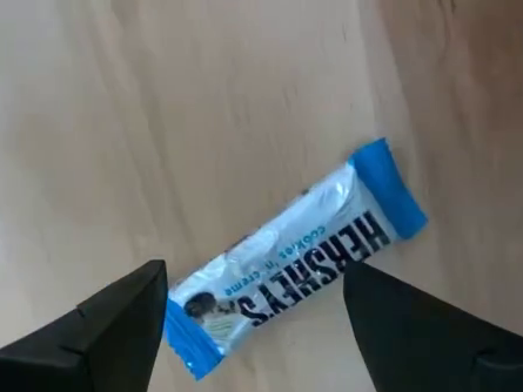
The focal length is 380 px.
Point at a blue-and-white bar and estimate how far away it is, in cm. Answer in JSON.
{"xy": [295, 257], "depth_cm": 12.0}
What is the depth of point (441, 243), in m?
0.123
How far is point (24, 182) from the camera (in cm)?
13.0
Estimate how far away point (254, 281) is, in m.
0.123
